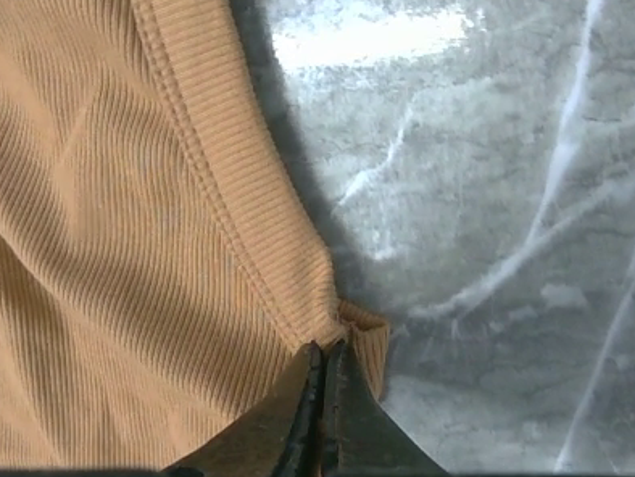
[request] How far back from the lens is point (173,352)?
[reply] 17.2 centimeters
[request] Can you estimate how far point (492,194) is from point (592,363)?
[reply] 4.2 centimeters
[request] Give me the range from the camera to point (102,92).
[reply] 16.0 centimeters
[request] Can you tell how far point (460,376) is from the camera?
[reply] 14.5 centimeters
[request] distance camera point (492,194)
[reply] 13.0 centimeters
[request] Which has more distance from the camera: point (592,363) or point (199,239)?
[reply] point (199,239)
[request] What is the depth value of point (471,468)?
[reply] 15.0 centimeters
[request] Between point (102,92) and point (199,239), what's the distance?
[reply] 4.3 centimeters
